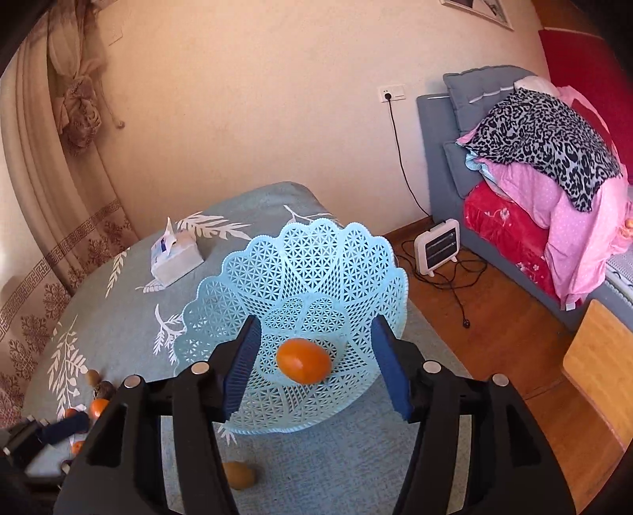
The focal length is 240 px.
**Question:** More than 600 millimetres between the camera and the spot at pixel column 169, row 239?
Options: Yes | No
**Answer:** No

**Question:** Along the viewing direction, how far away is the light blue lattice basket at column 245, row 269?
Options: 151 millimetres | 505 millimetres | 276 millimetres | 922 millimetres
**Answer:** 276 millimetres

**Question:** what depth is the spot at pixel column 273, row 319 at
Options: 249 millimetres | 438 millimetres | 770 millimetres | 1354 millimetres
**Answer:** 249 millimetres

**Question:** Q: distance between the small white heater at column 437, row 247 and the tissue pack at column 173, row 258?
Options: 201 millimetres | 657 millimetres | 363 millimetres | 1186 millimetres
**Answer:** 1186 millimetres

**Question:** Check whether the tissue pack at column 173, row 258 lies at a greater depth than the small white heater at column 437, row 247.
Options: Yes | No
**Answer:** No

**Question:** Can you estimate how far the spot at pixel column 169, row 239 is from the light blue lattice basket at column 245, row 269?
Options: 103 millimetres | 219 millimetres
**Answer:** 219 millimetres

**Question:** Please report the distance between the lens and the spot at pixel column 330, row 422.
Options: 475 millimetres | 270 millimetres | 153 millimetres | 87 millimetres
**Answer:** 153 millimetres

